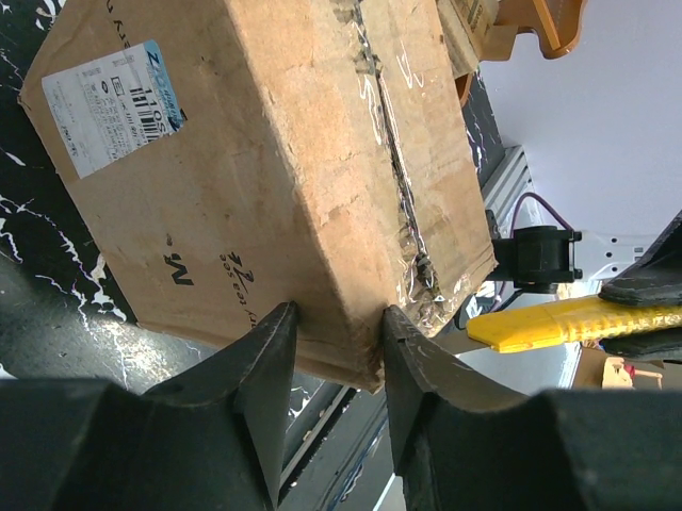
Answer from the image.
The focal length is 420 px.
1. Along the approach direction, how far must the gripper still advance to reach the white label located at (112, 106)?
7.1 centimetres
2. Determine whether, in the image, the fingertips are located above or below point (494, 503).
above
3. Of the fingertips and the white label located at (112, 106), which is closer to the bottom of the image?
the fingertips
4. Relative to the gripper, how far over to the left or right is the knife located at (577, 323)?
right: 8.1 centimetres
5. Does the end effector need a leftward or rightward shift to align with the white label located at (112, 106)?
left
